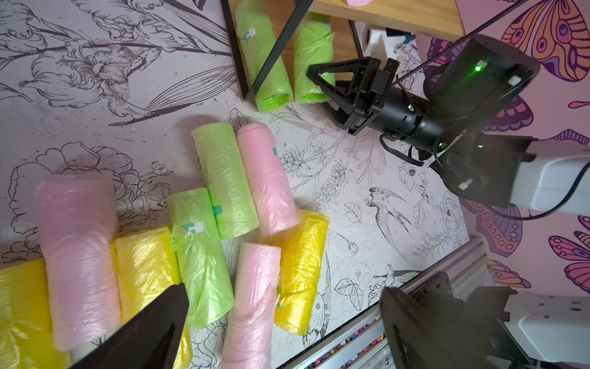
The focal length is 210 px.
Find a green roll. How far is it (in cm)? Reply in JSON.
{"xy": [224, 172], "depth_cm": 24.9}
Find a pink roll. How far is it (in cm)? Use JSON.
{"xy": [76, 216], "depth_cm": 18.3}
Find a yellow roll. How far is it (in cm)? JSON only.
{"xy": [146, 263], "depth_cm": 19.7}
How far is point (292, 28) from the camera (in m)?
0.19
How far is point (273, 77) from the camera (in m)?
0.28
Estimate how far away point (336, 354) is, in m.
0.32
